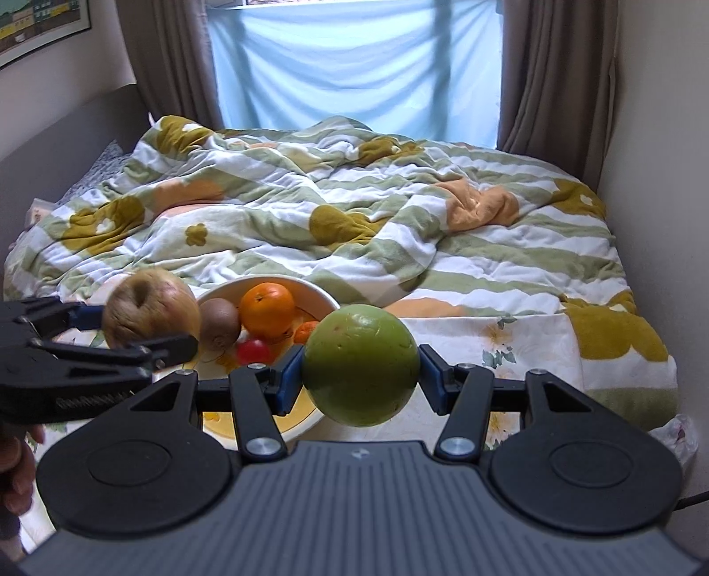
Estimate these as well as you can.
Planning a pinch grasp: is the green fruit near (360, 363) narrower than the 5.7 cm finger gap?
Yes.
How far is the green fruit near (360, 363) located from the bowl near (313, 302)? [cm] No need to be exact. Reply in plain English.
approx 23 cm
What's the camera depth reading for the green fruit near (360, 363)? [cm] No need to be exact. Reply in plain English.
Approximately 11 cm.
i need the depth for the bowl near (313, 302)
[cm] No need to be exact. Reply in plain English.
Close to 33 cm.
